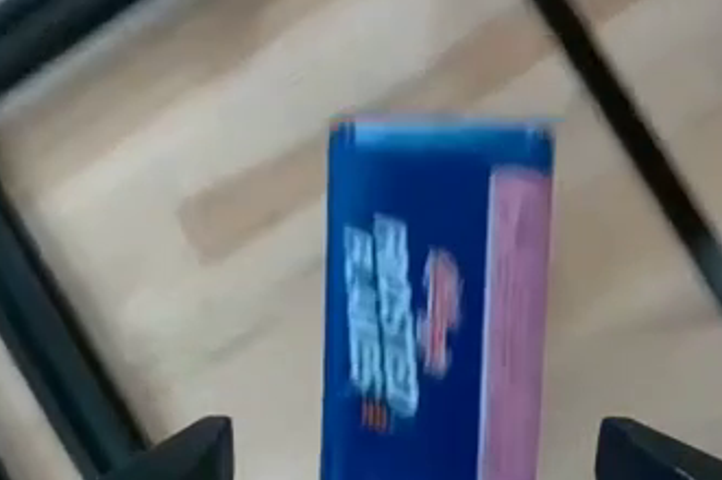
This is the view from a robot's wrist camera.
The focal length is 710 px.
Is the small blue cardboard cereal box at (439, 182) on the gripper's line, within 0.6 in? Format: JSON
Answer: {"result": false}
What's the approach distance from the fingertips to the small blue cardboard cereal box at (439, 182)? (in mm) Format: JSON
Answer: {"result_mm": 26}
